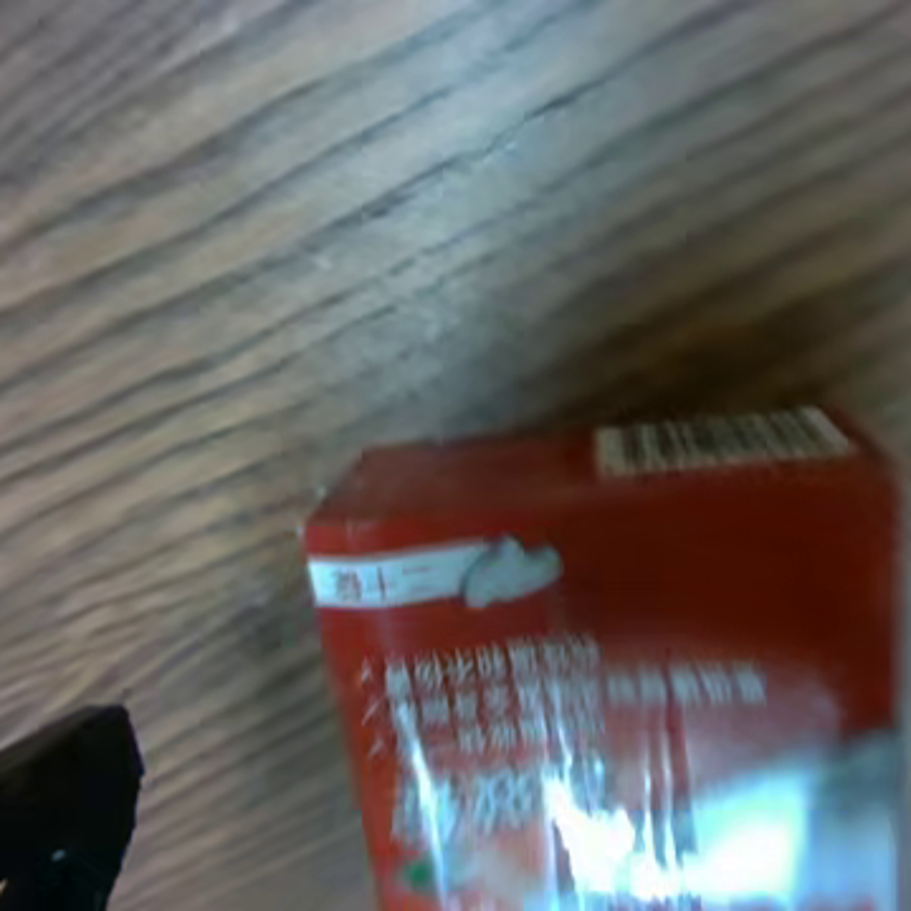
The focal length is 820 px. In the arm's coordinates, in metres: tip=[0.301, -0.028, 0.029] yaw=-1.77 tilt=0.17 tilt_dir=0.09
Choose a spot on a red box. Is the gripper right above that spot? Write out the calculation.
Red box: pixel (606, 593)
Going straight down, the gripper lands at: (518, 717)
Offset right in the picture ≈ 0.011 m
Offset up in the picture ≈ 0.016 m
Picture right, in the arm's axes = (cos(yaw), sin(yaw)) = (cos(-1.77), sin(-1.77)) = (-0.198, -0.980)
Picture up, in the arm's axes = (-sin(yaw), cos(yaw)) = (0.980, -0.198)
Move = offset right × picture right + offset up × picture up = 0.011 × (-0.198, -0.980) + 0.016 × (0.980, -0.198) = (0.014, -0.014) m
New position = tip + move = (0.301, -0.028) + (0.014, -0.014) = (0.315, -0.042) m
Length of the move = √(0.014² + (-0.014)²) = 0.01980 m
Lined up (within 0.02 m)? 0.01980 < 0.02, so yes
